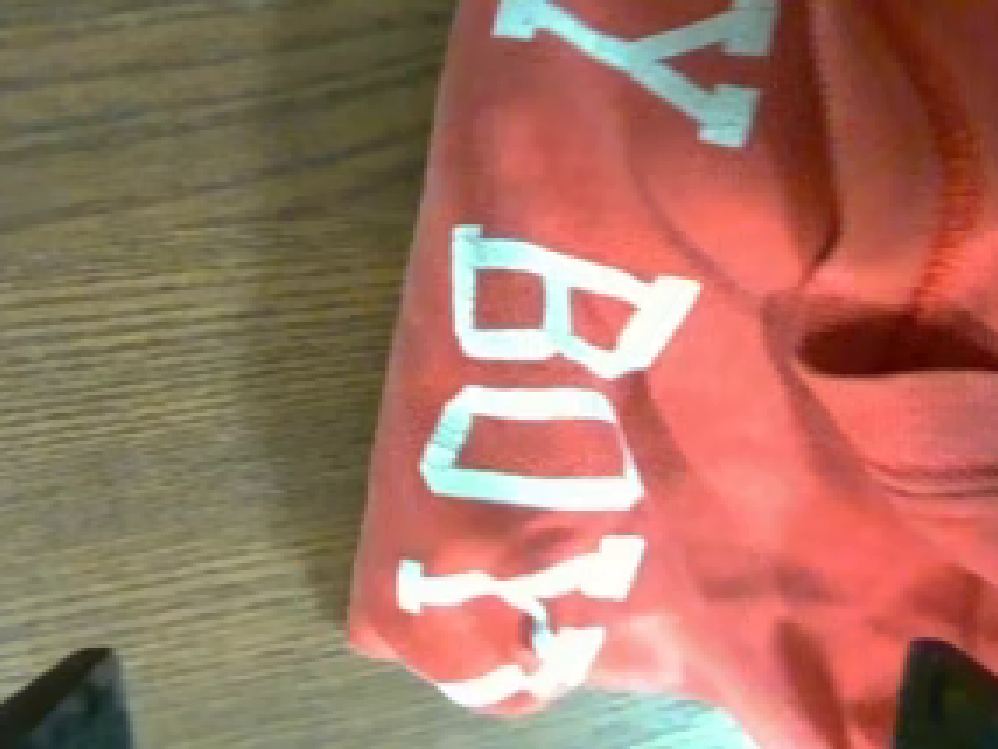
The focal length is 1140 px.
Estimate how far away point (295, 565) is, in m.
0.195
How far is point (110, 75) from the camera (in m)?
0.179
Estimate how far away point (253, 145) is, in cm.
18.7
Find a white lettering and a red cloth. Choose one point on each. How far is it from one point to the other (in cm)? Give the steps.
White lettering: pixel (484, 404), depth ≈ 16.4 cm
Red cloth: pixel (747, 463), depth ≈ 17.7 cm
Gap across the image ≈ 4.2 cm
Depth gap = 17.7 − 16.4 = 1.3 cm
Straight-line distance = √(gap across the image² + depth gap²) = √(4.2² + 1.3²) = 4.4 cm
